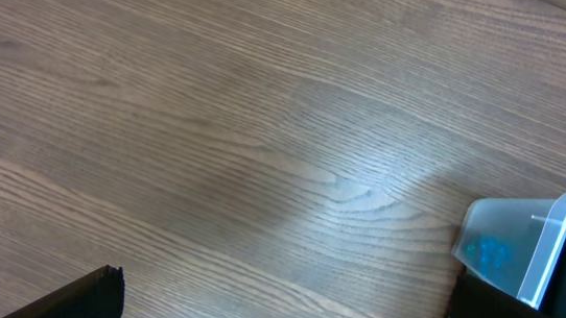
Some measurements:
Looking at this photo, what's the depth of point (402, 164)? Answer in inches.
roughly 13.9 in

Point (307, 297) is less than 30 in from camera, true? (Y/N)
Y

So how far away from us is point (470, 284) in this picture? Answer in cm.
roughly 8.5 cm

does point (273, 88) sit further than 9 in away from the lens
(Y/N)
Y

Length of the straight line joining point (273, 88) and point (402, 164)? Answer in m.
roughly 0.157 m

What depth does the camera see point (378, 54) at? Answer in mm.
roughly 356 mm

